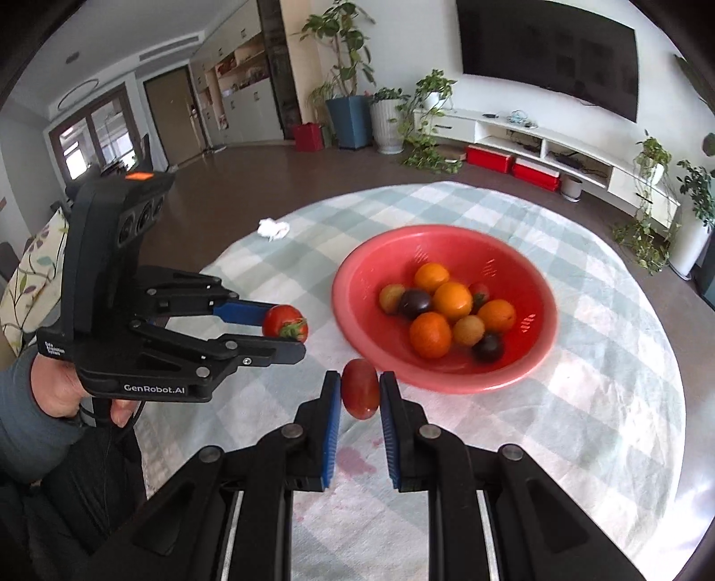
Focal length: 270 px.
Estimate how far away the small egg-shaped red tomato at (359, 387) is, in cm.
12.4
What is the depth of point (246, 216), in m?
1.681
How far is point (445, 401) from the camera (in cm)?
21.1
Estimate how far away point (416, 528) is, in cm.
14.6
